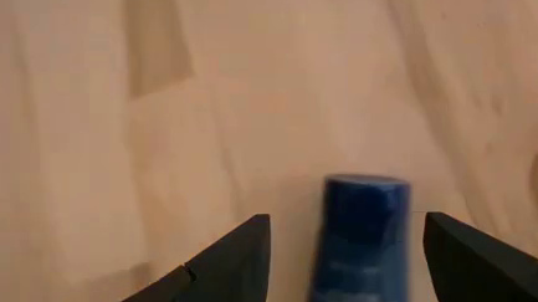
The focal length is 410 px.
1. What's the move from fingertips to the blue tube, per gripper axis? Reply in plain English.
The hand-frame displacement from the fingertips to the blue tube is 0.1in right, 0.8in down and 0.3in forward.
